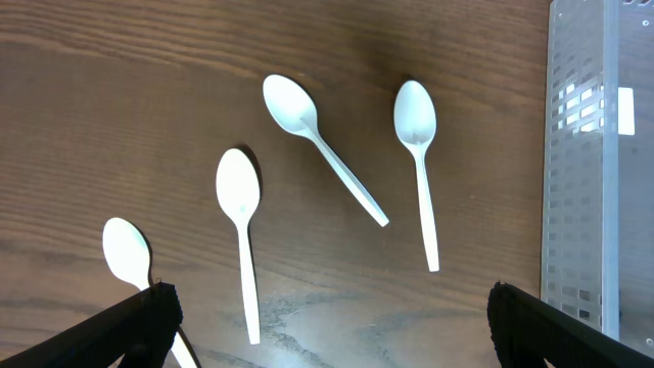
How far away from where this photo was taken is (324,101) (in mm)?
313

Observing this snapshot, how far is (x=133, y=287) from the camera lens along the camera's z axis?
0.964ft

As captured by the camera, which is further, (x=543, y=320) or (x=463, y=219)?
(x=463, y=219)

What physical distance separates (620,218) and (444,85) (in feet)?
0.640

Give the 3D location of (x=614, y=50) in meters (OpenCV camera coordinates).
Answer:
(0.193, -0.091, 0.223)

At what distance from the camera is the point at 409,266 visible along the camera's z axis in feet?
0.955

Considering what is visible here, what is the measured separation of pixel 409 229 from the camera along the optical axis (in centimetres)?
29.5

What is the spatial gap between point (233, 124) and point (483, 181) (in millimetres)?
237

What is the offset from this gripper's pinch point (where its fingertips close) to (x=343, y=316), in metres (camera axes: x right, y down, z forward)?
(0.013, 0.080, 0.191)

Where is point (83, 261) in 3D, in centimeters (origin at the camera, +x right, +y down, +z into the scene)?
(-22.3, 6.9, 29.8)

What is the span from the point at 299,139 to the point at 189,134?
0.105 m

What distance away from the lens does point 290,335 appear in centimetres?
28.5

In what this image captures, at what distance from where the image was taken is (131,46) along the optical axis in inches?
12.84

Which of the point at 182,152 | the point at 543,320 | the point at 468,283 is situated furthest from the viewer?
the point at 182,152

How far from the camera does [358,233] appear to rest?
296 mm

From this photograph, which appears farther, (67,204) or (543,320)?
(67,204)

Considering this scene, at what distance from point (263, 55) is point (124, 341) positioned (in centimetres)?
29.6

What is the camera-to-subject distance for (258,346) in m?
0.285

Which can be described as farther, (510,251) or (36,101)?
(36,101)

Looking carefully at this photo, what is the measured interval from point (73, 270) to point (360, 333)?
10.37 inches

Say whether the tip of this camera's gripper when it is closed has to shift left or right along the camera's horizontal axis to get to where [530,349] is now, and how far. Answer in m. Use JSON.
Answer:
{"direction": "right", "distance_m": 0.048}

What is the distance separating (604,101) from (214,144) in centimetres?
30.6

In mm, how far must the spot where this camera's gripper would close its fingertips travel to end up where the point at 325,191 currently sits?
208

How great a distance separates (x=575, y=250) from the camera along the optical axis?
9.49 inches

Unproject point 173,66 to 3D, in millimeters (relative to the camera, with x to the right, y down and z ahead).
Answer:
(-153, -115, 322)

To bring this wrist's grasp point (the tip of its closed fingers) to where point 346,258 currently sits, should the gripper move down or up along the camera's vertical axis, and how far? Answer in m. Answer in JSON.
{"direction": "down", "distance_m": 0.031}

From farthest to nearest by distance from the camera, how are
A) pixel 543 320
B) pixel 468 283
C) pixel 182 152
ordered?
pixel 182 152, pixel 468 283, pixel 543 320
